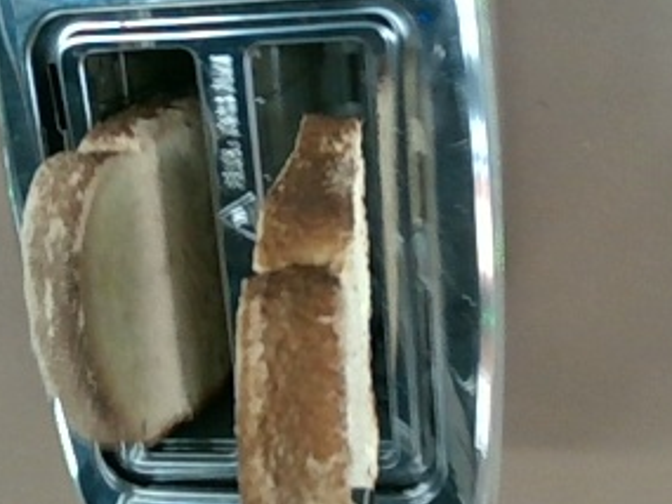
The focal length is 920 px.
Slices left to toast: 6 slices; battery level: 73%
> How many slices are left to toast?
There are 6 slices left to toast.
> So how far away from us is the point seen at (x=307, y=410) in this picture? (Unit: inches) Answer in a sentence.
The image puts the point seen at (x=307, y=410) at a depth of 5.4 in.
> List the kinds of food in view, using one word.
Bread
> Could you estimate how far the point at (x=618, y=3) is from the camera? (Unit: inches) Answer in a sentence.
The distance from the camera to the point at (x=618, y=3) comes out to 16.3 in.
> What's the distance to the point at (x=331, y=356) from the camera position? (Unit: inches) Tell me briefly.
The depth of the point at (x=331, y=356) is 5.5 in.
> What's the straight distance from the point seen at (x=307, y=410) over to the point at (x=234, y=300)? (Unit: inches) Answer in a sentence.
The direct distance between the point seen at (x=307, y=410) and the point at (x=234, y=300) works out to 6.4 in.
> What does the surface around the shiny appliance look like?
It is a plain, brownish surface.
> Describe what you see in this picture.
A shiny metal toaster with two slots is seen from above on a plain brownish surface. Pieces of bread stick up out of both slots, and there is some printed text and a small symbol between them.
